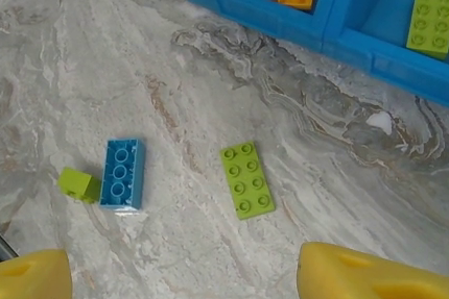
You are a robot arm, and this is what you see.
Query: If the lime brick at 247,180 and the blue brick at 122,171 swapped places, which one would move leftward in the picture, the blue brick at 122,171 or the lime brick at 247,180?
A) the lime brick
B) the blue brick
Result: A) the lime brick
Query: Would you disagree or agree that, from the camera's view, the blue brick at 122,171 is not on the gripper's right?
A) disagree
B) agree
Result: B) agree
